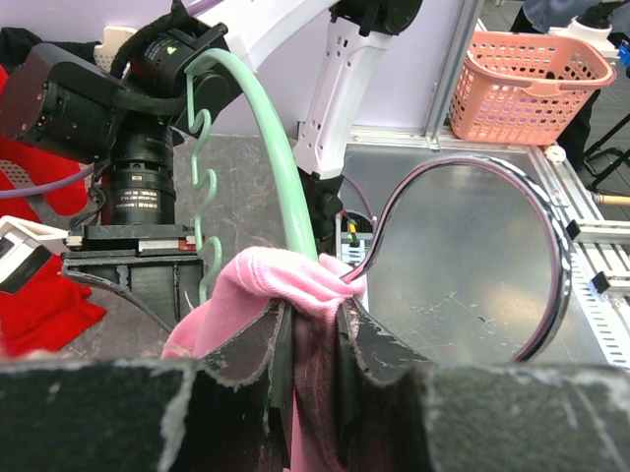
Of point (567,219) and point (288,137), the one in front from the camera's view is point (567,219).
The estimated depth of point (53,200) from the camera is 517 millimeters.
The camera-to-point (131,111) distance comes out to 300 millimeters.
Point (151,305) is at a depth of 290 millimeters.
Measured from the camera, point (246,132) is 878 millimeters away.
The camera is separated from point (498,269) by 635 millimeters.
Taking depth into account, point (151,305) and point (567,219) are 734 millimeters apart.
